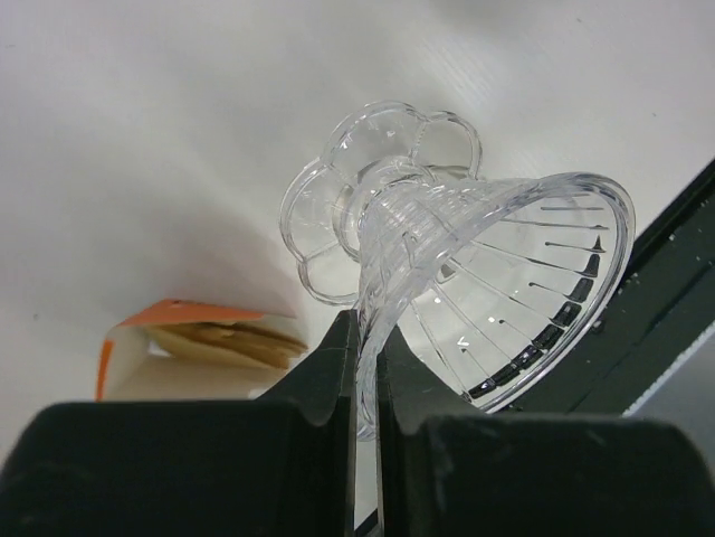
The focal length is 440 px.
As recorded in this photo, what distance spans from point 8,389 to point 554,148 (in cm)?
55.7

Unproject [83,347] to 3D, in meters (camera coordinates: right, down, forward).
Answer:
(-0.255, 0.071, 0.394)

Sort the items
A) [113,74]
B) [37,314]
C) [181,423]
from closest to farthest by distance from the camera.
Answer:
[181,423], [113,74], [37,314]

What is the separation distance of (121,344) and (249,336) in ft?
0.30

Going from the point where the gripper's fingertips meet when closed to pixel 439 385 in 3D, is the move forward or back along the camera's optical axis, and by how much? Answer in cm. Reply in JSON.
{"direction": "back", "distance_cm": 6.3}

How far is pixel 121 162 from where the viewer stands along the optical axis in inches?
14.38

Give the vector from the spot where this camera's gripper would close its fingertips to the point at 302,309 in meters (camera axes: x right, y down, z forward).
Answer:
(-0.059, 0.019, 0.268)

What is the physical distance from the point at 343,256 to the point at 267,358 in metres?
0.11

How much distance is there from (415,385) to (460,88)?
36.9 cm

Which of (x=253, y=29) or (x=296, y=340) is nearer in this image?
(x=253, y=29)

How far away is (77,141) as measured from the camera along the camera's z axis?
0.36 meters

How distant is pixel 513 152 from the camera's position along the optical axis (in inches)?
16.31

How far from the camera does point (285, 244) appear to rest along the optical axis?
0.40 meters

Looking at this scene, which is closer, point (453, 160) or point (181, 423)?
point (181, 423)

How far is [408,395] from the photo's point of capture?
0.08 meters

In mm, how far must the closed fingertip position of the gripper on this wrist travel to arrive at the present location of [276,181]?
269

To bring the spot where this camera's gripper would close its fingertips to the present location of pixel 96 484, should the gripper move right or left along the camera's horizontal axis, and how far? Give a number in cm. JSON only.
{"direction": "left", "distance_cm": 2.0}

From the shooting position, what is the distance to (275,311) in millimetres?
414

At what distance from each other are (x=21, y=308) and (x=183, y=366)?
153 millimetres

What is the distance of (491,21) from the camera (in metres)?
0.39

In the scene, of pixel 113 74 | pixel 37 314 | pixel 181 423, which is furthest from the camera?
pixel 37 314

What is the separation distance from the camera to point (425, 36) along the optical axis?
1.244 feet

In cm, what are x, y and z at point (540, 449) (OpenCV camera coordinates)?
(1.3, 1.3, 3.2)

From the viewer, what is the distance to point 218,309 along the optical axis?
35.6cm

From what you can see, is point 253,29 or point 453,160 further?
point 453,160

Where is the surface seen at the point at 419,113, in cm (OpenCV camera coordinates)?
(5.1, -14.0, 39.3)

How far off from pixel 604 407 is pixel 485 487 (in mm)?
549
